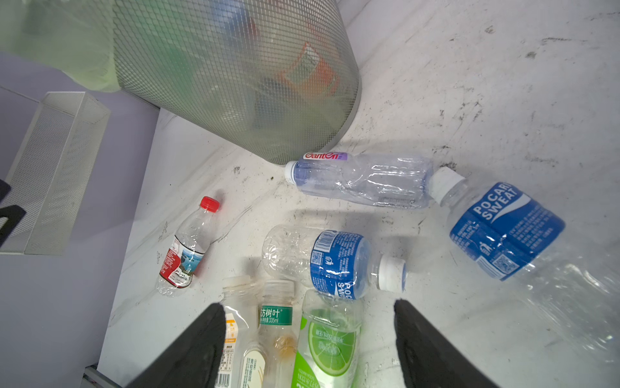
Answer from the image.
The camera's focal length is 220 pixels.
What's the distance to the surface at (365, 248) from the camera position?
22.4 centimeters.

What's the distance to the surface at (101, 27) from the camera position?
12.8 centimeters.

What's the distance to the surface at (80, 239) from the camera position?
55.2 centimeters.

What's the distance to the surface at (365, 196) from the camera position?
24.9 centimeters.

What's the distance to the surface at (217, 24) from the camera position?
15.2 centimeters.

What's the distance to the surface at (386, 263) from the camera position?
20.7 centimeters.

